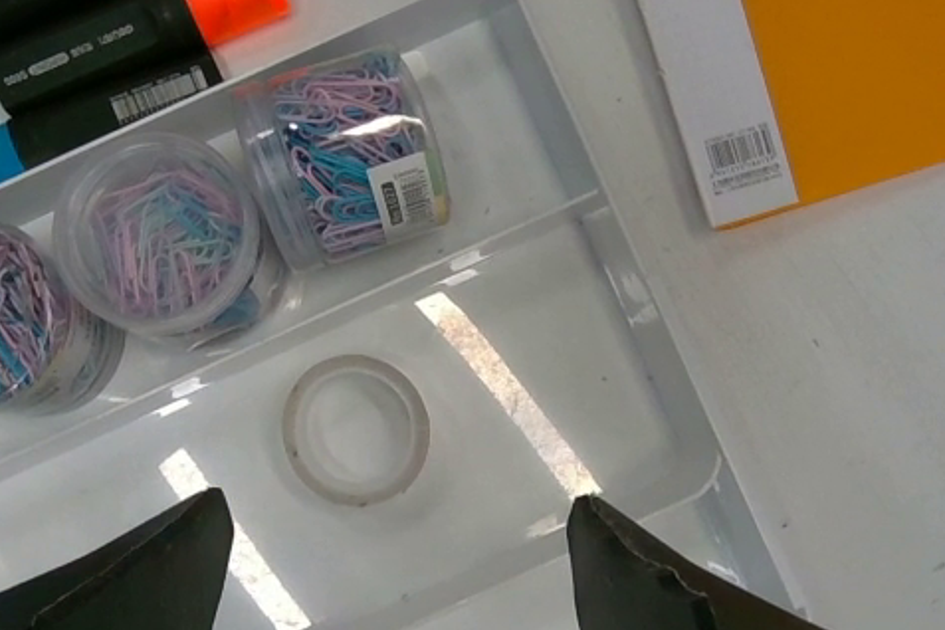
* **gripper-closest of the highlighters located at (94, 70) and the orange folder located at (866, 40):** The highlighters.
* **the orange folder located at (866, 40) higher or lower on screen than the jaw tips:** Higher.
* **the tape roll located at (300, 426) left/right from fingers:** Left by 3.9 centimeters.
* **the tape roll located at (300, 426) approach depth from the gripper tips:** 8.8 centimeters.
